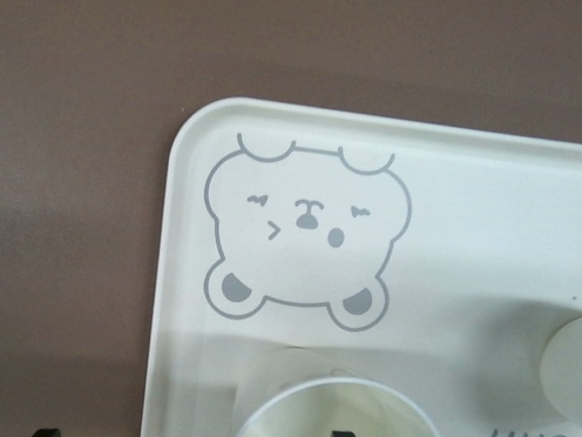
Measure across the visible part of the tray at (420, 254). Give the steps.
Physical span ≈ 20.6 cm
Edge pixels: (152, 322), (554, 331)
Apparent span = √((554 - 152)² + (331 - 322)²) = 402 px
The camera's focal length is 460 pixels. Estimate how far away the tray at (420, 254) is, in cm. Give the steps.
Distance from the camera = focal length × physical span / apparent span = 460 × 20.6 / 402 = 23.6 cm
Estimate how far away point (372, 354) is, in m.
0.232
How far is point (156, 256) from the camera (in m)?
0.226
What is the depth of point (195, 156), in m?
0.218
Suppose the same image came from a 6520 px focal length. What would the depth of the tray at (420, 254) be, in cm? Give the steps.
Distance from the camera = focal length × physical span / apparent span = 6520 × 20.6 / 402 = 334.1 cm
